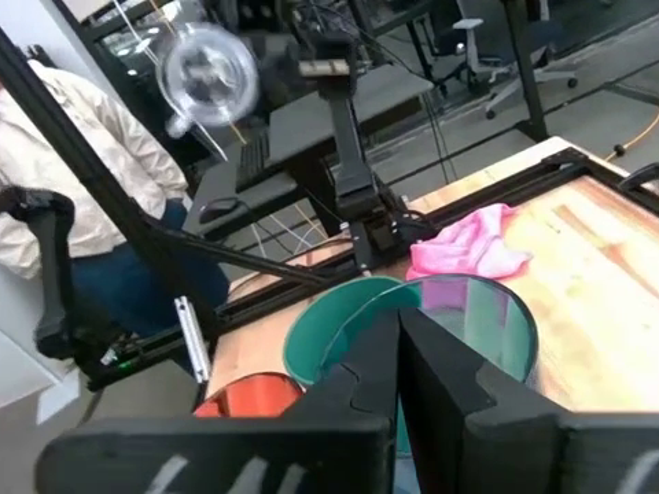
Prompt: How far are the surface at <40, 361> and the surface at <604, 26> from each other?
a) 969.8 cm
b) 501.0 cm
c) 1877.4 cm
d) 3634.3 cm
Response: b

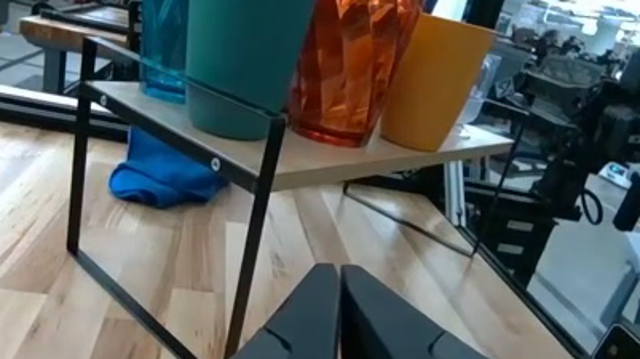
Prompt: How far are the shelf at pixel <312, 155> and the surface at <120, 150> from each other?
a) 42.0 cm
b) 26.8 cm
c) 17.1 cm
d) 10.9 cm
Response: a

